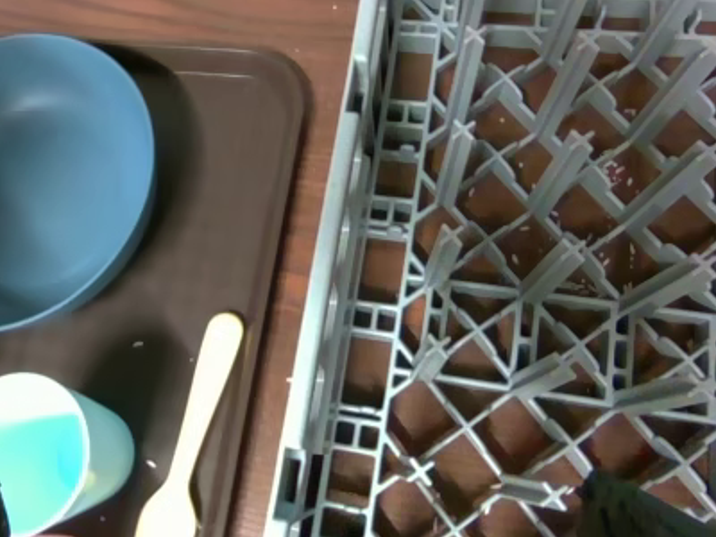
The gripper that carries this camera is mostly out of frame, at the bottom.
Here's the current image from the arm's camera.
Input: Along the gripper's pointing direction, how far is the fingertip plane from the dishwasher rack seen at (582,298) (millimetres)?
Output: Approximately 226 millimetres
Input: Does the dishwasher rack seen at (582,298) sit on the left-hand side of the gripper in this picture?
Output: No
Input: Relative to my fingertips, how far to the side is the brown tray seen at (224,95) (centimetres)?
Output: 4.2 centimetres left
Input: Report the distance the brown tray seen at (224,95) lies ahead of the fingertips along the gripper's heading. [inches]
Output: Approximately 14.1 inches
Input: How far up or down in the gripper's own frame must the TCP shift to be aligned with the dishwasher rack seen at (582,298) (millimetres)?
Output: 54 millimetres down
